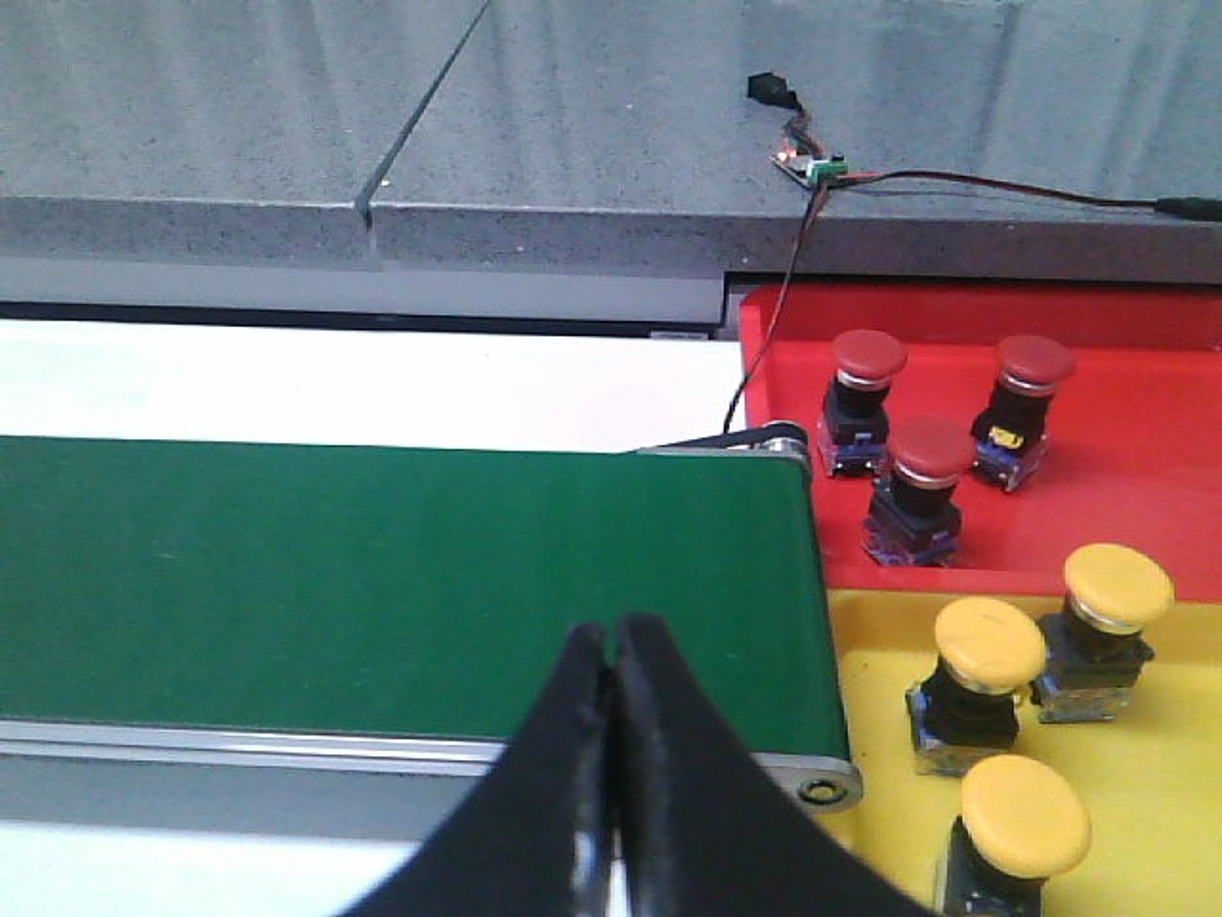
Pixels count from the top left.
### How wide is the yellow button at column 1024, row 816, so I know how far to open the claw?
Roughly 3.7 cm.

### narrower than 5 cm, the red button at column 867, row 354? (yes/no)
Yes.

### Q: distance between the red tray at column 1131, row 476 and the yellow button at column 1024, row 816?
Roughly 28.4 cm.

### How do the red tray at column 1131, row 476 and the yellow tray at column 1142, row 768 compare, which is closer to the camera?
The yellow tray.

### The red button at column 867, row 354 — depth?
Roughly 47.0 cm.

